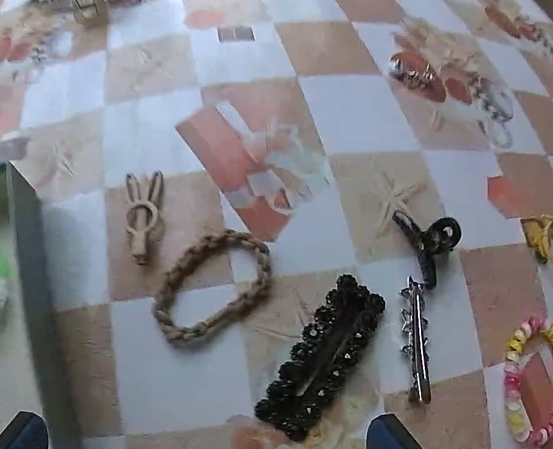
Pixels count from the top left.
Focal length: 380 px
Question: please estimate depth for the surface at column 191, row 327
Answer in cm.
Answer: 17.2 centimetres.

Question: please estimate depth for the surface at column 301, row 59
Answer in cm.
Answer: 25.5 centimetres.

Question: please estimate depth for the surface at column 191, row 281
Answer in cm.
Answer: 18.3 centimetres.

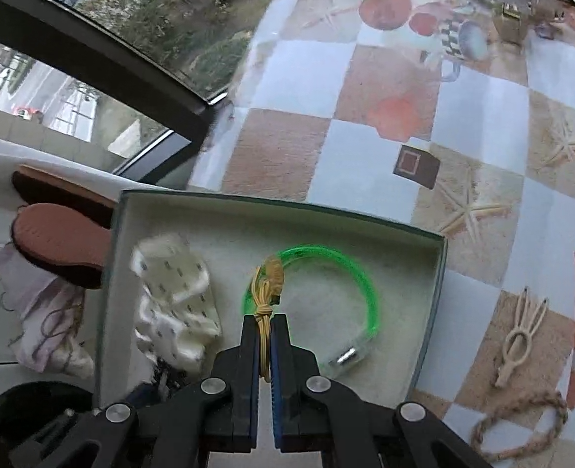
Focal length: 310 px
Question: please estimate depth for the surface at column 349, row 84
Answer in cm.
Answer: 18.5 centimetres.

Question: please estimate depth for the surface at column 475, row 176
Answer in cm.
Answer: 14.8 centimetres.

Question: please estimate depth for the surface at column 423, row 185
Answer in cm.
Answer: 15.9 centimetres.

